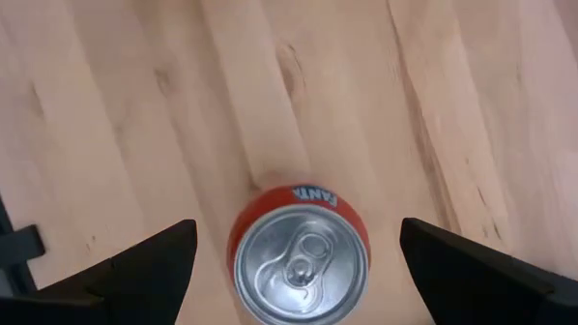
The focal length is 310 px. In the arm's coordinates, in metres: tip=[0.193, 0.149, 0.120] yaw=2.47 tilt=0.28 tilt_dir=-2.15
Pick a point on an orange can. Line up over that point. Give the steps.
Orange can: at (300, 263)
Going straight down, the gripper lands at: (302, 223)
Offset right in the image ~ 0.000 m
Offset up in the image ~ -0.016 m
Image right, in the arm's axes = (cos(yaw), sin(yaw)) = (cos(2.47), sin(2.47)) = (-0.783, 0.622)
Image up, in the arm's axes = (-sin(yaw), cos(yaw)) = (-0.622, -0.783)
Move = offset right * image right + offset up * image up = 0.000 * (-0.783, 0.622) + (-0.016) * (-0.622, -0.783) = (0.010, 0.013) m
New position = tip + move = (0.193, 0.149) + (0.010, 0.013) = (0.203, 0.162) m
Length of the move = sqrt(0.010**2 + 0.013**2) = 0.016 m
Lined up already (within 0.02 m)? 0.016 < 0.02, so yes
